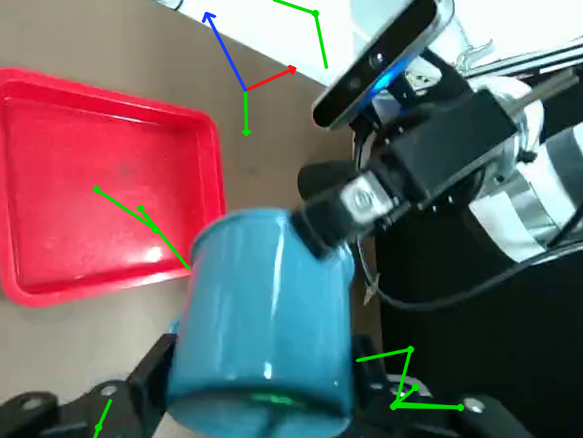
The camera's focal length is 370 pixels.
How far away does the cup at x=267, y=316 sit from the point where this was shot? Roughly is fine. 12 cm.
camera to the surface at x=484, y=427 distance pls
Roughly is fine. 9 cm.
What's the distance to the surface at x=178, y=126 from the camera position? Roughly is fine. 60 cm.
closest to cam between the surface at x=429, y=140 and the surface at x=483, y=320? The surface at x=429, y=140.
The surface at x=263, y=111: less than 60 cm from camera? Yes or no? No.
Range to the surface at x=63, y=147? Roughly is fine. 46 cm.
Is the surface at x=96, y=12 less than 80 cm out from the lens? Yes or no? Yes.
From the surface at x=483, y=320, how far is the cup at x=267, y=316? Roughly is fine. 106 cm.
